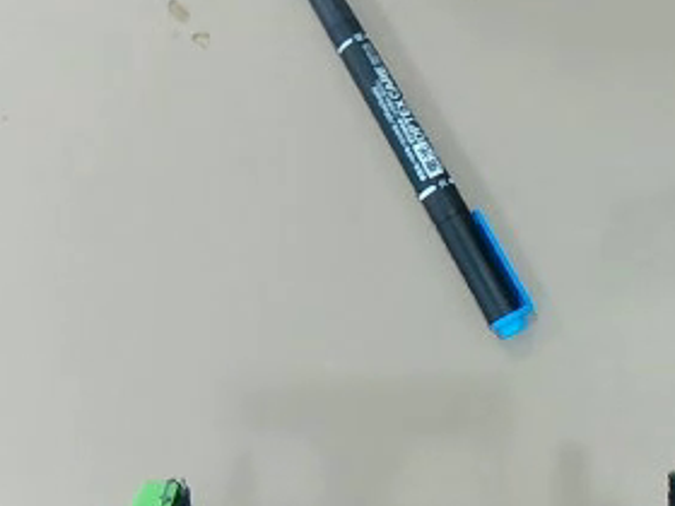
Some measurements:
what is distance of point [543, 268] to the camera
Roughly is fine. Spell it out. Twenty-four centimetres.
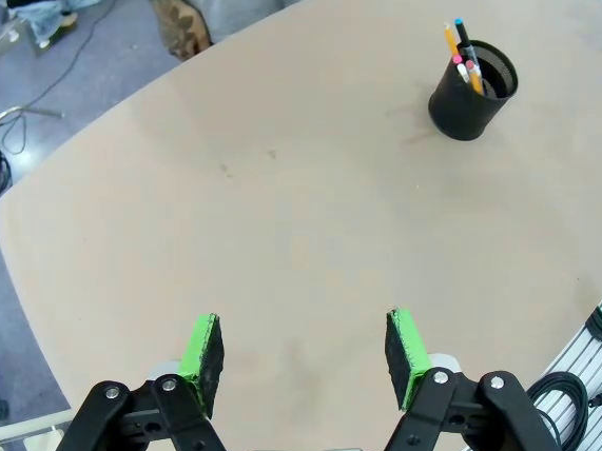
what is distance of point [140, 435] to the camera
Roughly is fine. Spell it out. Nine centimetres.
